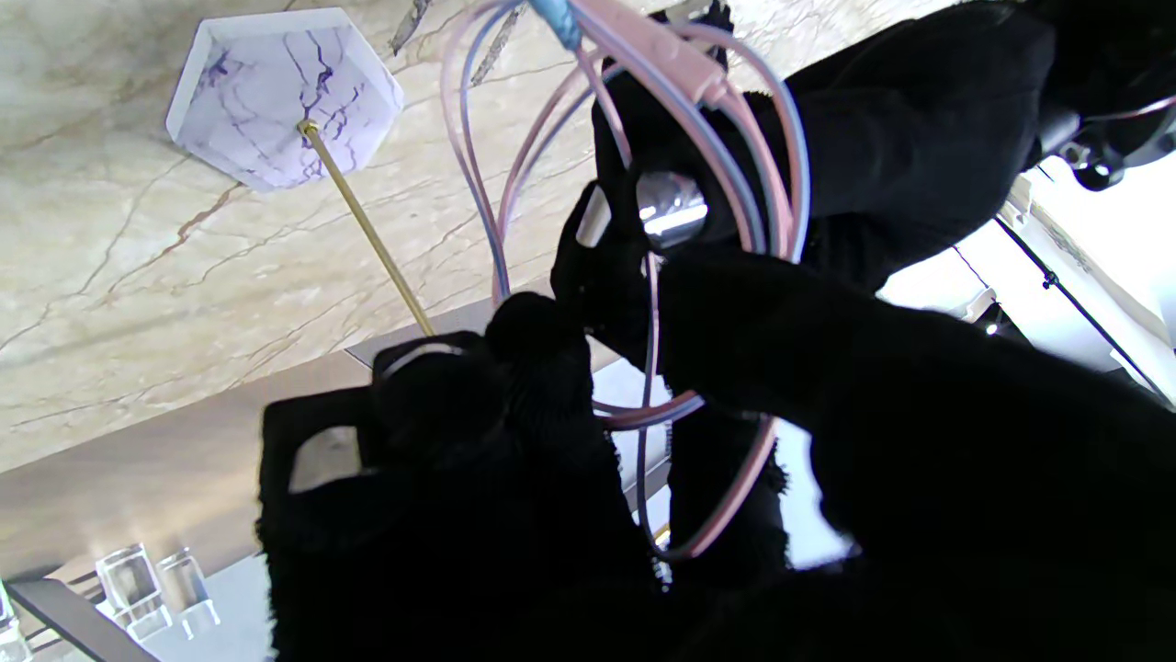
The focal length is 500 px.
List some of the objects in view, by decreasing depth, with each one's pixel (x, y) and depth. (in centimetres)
1. clear acrylic block: [182, 578]; 38.4 cm
2. clear acrylic block: [129, 580]; 37.1 cm
3. hexagonal marble stand: [246, 84]; 19.7 cm

